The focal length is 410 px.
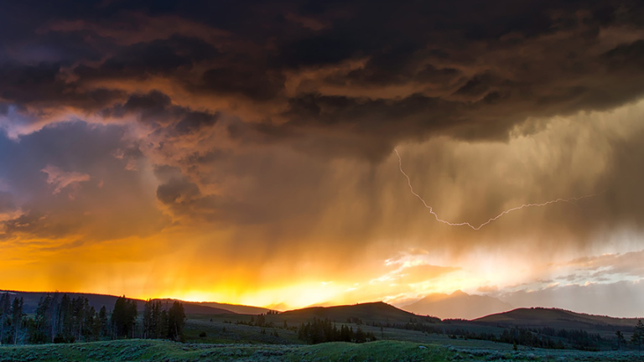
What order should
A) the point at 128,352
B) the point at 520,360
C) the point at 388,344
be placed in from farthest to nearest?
the point at 128,352
the point at 388,344
the point at 520,360

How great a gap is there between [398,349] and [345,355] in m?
8.08

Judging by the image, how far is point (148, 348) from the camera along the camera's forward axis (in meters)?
78.1

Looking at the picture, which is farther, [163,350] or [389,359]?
[163,350]

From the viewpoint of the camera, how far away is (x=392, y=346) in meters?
61.6

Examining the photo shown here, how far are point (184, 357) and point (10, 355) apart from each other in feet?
108

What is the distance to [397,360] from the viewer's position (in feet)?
184

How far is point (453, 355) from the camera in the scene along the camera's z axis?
5338 cm

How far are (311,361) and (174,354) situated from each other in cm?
2579

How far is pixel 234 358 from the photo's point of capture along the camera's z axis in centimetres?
6956

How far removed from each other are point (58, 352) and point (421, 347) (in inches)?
2630

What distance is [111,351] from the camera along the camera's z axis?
3054 inches

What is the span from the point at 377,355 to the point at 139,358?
42.3 meters

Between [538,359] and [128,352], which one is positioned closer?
[538,359]

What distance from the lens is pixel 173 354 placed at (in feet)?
238

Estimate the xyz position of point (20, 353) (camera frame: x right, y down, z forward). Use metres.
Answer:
(-55.50, 31.73, 75.88)

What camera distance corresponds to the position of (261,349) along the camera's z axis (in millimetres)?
77000

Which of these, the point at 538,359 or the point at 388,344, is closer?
the point at 538,359

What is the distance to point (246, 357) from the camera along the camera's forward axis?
229 ft

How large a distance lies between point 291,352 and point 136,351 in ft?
95.8

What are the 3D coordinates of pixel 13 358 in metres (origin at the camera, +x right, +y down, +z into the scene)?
(-54.35, 31.28, 72.69)

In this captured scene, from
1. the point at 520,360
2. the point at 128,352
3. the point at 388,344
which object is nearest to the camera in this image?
the point at 520,360

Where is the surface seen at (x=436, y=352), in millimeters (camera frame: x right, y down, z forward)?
(15467, 23172, 55688)
